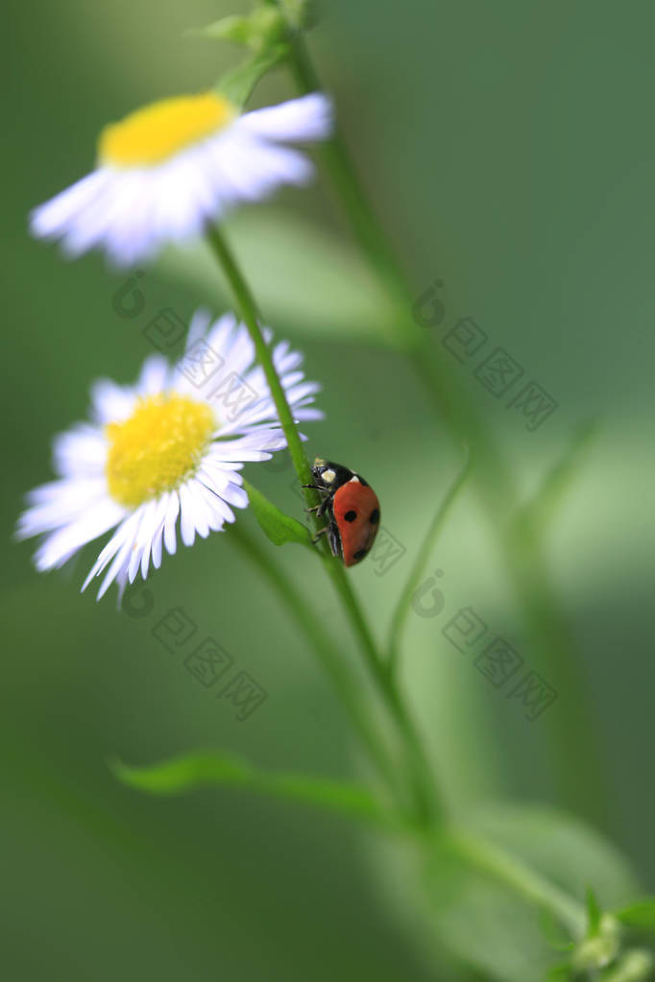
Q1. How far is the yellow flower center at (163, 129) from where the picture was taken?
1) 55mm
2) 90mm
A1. 2) 90mm

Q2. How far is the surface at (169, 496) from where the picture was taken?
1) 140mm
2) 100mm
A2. 2) 100mm

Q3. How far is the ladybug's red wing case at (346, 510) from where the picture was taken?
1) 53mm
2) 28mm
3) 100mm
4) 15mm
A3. 3) 100mm

